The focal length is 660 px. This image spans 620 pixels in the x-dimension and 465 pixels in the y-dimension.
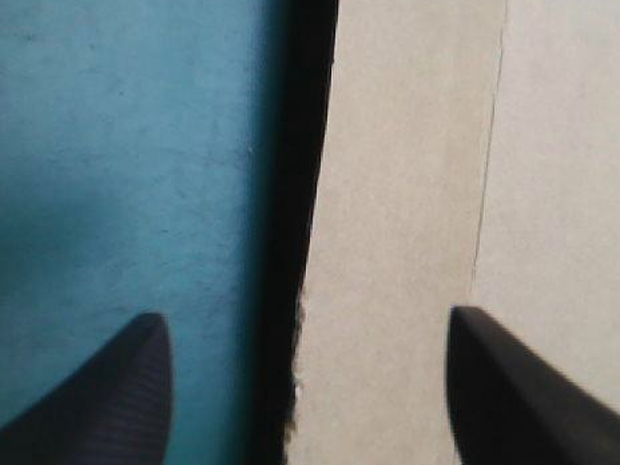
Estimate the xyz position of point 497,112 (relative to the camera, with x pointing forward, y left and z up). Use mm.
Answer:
(278, -79, 51)

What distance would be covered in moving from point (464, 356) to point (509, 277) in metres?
0.19

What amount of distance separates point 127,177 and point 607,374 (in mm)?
287

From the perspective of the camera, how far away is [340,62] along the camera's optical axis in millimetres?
227

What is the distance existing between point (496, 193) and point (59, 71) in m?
0.19

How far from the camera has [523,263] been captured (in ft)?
1.01

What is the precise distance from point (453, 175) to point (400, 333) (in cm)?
6.8

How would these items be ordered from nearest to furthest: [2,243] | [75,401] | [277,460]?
[75,401], [2,243], [277,460]

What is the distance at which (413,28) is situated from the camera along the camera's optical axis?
24.3 centimetres

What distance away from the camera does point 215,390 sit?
0.726ft

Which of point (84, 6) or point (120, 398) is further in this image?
point (84, 6)

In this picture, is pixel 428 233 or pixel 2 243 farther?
pixel 428 233

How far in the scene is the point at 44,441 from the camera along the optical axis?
7.9cm

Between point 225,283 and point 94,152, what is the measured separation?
0.06 meters

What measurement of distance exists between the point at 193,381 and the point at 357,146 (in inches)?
3.89

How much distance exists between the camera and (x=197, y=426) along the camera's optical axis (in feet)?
0.72

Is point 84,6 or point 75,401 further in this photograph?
point 84,6

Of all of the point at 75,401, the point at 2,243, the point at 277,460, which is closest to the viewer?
the point at 75,401

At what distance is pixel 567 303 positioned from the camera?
0.33 metres

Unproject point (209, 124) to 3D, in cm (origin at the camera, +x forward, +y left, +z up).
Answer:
(20.3, 3.1, 3.4)

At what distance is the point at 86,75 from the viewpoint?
0.18 metres

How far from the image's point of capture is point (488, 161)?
0.28m

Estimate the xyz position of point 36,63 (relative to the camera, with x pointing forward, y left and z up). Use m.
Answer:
(0.172, 0.072, 0.045)
